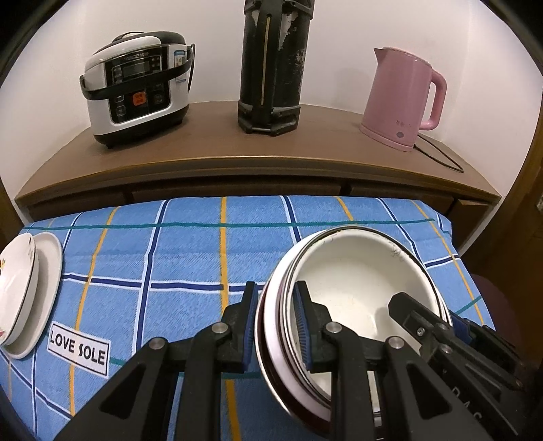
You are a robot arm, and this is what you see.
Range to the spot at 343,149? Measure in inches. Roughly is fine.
Depth: 12 in.
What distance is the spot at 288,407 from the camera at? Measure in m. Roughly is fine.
That's 0.06 m.
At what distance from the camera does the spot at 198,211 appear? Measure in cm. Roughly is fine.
The camera is 24 cm from the spot at 198,211.
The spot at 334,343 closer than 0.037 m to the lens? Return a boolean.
false
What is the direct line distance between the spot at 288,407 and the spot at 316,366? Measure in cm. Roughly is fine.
The distance is about 2 cm.
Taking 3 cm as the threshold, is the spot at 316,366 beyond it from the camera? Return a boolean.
true
